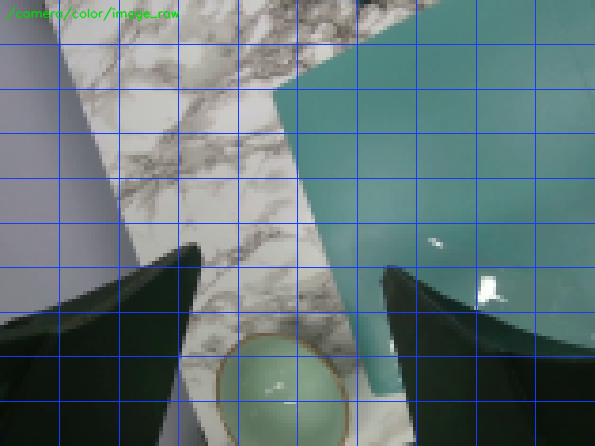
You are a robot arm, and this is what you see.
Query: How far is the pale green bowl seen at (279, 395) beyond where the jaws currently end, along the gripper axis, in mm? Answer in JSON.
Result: {"result_mm": 17}
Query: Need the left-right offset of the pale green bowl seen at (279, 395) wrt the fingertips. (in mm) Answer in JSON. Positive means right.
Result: {"right_mm": -13}
